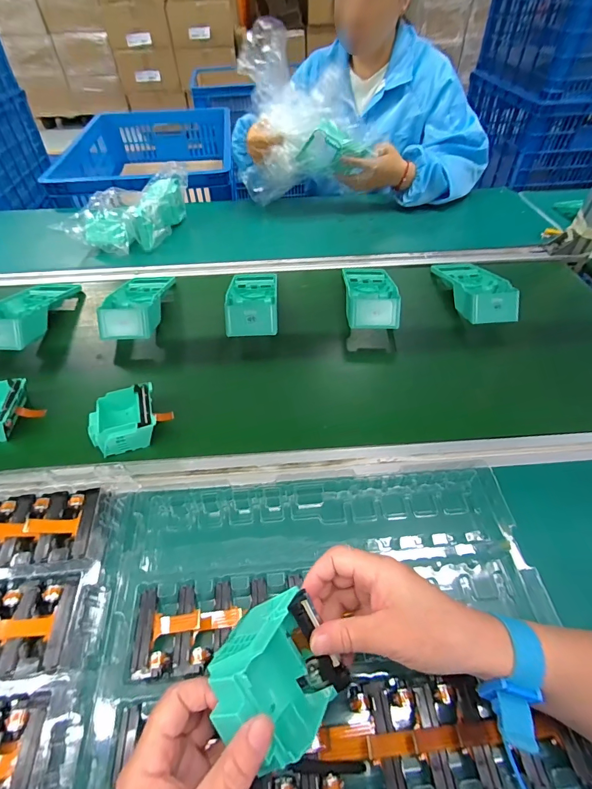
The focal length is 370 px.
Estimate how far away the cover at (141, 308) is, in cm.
62.4
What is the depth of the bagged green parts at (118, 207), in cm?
79.6
